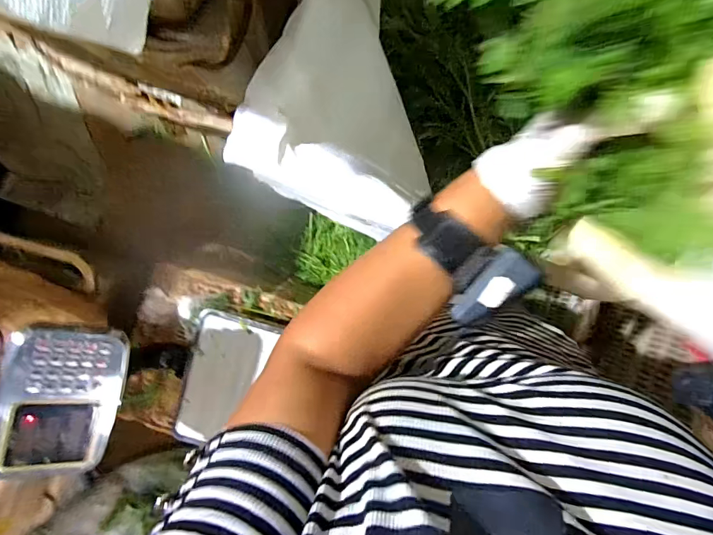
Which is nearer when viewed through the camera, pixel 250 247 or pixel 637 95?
pixel 637 95

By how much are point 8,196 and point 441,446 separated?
1520 millimetres

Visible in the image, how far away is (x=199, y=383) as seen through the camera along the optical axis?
34.23 inches

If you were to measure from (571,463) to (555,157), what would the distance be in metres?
0.176

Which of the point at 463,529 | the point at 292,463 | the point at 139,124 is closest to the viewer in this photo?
the point at 463,529

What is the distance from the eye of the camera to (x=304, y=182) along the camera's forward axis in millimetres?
478

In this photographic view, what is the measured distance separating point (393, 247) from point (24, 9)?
0.829 feet

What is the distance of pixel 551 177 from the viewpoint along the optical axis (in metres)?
0.274

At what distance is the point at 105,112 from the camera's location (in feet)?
4.083

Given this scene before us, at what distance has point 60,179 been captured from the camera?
1.334 m

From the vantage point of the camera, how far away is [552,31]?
0.193 metres

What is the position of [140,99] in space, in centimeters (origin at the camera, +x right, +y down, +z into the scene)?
(-41.3, -32.0, 79.7)

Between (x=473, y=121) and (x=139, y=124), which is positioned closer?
(x=473, y=121)

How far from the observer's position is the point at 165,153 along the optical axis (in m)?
1.288

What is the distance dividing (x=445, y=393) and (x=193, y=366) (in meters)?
0.745

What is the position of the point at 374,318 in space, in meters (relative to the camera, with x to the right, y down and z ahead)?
(0.014, 0.039, 0.324)

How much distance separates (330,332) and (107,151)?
4.247ft

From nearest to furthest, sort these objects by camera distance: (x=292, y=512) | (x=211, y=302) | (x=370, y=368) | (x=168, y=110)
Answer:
(x=292, y=512)
(x=370, y=368)
(x=168, y=110)
(x=211, y=302)

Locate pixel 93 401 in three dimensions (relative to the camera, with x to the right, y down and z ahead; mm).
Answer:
(-417, 212, 655)

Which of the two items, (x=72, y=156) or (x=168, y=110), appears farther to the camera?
(x=72, y=156)

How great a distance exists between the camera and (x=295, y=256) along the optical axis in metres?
1.268

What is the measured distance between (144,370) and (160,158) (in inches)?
26.30

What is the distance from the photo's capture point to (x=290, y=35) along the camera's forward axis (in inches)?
16.92
